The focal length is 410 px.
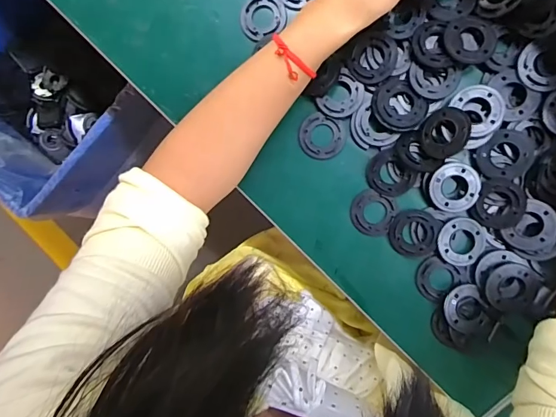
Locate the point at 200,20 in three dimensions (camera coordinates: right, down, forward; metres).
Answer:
(-0.076, -0.186, 0.401)

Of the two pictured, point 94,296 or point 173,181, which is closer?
point 94,296

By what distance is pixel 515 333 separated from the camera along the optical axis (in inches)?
14.24

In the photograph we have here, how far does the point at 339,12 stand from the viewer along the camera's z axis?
0.311m

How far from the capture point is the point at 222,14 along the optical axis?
39.8 cm

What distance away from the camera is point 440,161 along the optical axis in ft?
1.200

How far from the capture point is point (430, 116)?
362mm

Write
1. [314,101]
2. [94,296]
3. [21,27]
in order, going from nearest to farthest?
[94,296] → [314,101] → [21,27]

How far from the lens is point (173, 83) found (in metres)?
0.407

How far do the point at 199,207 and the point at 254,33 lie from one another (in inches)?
6.91

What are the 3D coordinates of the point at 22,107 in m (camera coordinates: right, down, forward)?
(-0.571, -0.225, 0.907)

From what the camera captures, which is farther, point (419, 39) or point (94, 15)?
point (94, 15)

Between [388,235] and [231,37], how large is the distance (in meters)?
0.245

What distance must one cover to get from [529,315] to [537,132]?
162mm

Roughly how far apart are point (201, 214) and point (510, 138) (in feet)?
0.923

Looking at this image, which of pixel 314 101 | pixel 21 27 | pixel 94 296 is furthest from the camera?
pixel 21 27

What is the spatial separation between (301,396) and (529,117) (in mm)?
308

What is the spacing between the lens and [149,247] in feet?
1.063

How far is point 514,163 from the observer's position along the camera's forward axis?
1.172ft

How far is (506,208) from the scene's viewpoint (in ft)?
1.202

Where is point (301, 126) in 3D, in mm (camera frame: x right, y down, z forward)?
(22, -79, 390)

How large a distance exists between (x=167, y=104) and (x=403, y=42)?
23.4 centimetres
